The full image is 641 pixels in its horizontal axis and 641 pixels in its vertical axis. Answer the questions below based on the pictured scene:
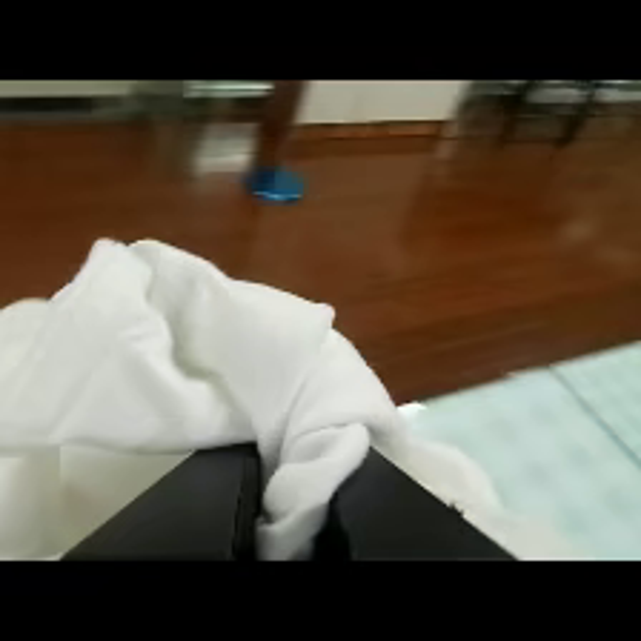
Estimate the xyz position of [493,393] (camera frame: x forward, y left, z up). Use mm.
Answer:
(995, -282, -90)

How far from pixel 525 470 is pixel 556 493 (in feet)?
0.15

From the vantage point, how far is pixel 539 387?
3.359 feet

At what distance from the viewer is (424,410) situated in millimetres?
940

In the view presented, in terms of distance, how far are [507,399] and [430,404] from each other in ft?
0.42

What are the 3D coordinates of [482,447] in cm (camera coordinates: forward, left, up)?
(91.1, -24.3, -15.4)

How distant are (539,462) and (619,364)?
301 mm

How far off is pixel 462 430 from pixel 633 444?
0.858ft

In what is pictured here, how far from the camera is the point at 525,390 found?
1013 mm

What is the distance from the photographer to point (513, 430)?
94.7cm

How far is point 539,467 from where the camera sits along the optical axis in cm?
90.5

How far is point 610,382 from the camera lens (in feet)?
3.51

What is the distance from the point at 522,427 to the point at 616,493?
143 mm

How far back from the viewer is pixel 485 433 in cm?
93.2

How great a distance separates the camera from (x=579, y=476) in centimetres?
90.9

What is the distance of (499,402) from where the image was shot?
984 millimetres

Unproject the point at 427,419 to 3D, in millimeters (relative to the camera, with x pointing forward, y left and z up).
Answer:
(927, -174, -118)

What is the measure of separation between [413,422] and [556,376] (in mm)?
281
